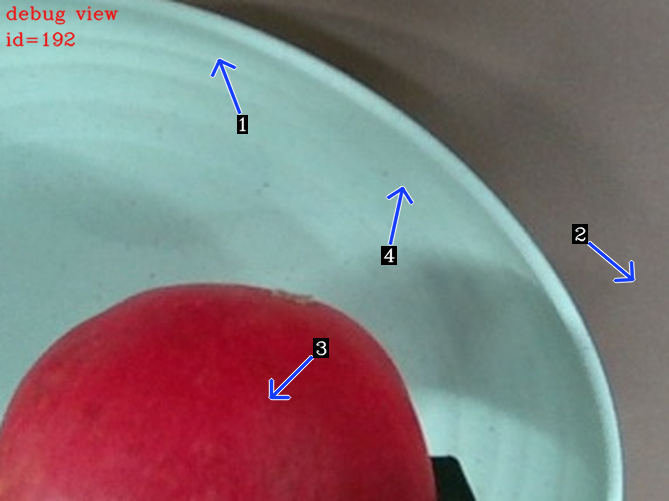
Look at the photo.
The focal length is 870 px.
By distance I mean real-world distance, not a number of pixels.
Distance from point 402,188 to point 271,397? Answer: 5.6 centimetres.
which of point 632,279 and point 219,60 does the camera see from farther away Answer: Point 632,279.
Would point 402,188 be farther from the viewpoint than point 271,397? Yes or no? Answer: Yes.
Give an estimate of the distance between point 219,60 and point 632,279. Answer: 9.5 centimetres.
